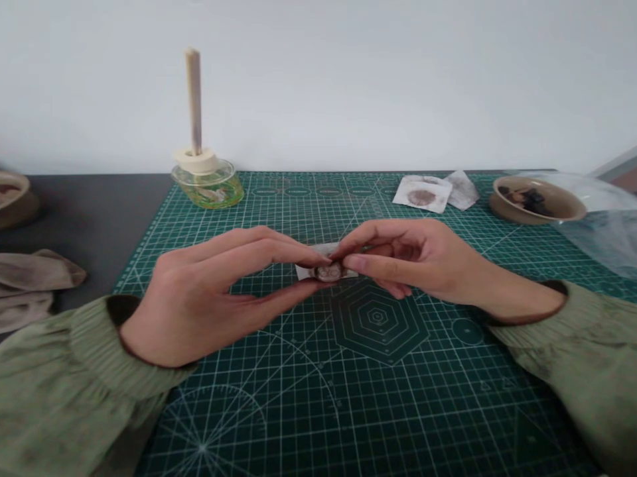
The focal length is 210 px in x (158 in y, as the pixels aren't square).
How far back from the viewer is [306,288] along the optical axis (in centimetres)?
15.2

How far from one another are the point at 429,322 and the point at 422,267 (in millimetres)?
104

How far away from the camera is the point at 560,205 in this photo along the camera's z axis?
0.903 ft

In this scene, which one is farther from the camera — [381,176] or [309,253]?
[381,176]

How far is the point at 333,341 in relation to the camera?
180mm

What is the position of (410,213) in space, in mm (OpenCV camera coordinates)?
(134, -48, 297)

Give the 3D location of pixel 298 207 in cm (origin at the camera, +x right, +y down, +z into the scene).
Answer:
(-2.8, -5.7, 29.0)

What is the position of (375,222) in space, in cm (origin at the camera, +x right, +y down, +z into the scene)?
(4.6, -1.7, 16.6)

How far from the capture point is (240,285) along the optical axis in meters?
0.179

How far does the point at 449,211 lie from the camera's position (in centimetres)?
30.3

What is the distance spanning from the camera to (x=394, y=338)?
7.17 inches

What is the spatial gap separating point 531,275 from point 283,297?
0.283 metres

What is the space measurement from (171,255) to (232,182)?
185mm

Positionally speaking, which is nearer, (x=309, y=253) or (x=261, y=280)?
(x=309, y=253)

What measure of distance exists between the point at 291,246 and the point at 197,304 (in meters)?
0.061

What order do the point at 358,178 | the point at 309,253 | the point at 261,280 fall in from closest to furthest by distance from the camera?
the point at 309,253, the point at 261,280, the point at 358,178

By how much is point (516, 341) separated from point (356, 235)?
0.518ft

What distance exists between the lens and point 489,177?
0.373m

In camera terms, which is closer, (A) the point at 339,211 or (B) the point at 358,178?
(A) the point at 339,211

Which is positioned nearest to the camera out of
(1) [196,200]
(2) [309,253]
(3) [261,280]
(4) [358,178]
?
(2) [309,253]

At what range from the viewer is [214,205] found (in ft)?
0.877

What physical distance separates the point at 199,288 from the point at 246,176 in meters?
0.287

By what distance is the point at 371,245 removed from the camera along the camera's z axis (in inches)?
7.46
